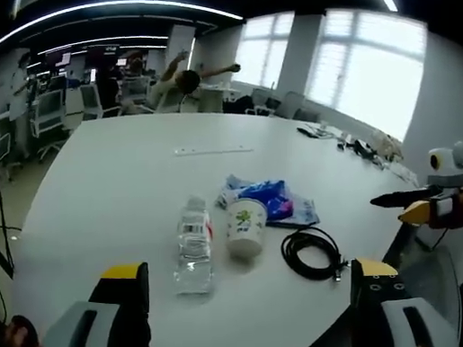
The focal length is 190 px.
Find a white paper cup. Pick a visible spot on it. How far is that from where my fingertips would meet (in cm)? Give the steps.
Where the fingertips would meet: pixel (240, 256), depth ≈ 12.4 cm
White paper cup: pixel (246, 213), depth ≈ 30.3 cm
Ahead = object depth - fingertip depth = 30.3 - 12.4 = 17.9 cm
Right of the fingertips ≈ 0.6 cm
Down from the fingertips ≈ -0.2 cm
Total distance = sqrt(ahead^2 + right^2 + down^2) = sqrt(17.9^2 + 0.6^2 + (-0.2)^2) = 17.9 cm
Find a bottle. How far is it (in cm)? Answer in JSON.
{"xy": [192, 275], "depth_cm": 24.2}
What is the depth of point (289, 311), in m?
0.22
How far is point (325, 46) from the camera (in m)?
2.20
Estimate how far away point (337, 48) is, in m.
2.06
